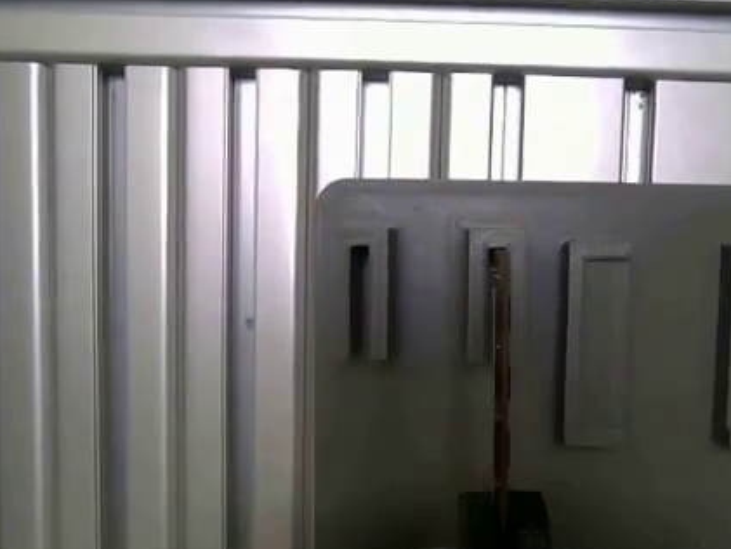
* **point <46, 417> depth value:** 22.1 cm.
* **point <638, 360> distance to camera:** 19.0 cm.
* **depth to point <469, 148>:** 20.4 cm.
* **estimated depth of point <75, 178>:** 21.8 cm.
* **camera depth of point <32, 535>:** 22.2 cm.
* **sensor-to-point <714, 52> distance:** 19.4 cm.
